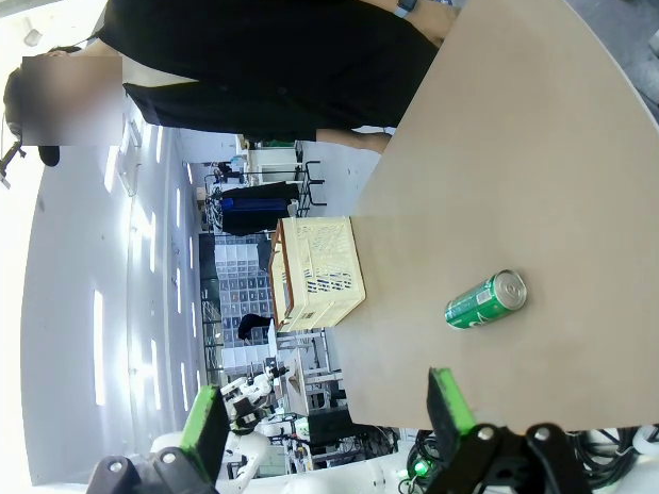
the basket @ (327,270) depth (from camera): 40.4 inches
the can @ (485,300) depth (from camera): 18.0 inches
the point at (626,405) depth (from camera): 11.2 inches
the point at (623,336) depth (from camera): 11.8 inches
the point at (605,179) depth (from camera): 12.5 inches
the point at (619,32) depth (from camera): 35.4 inches
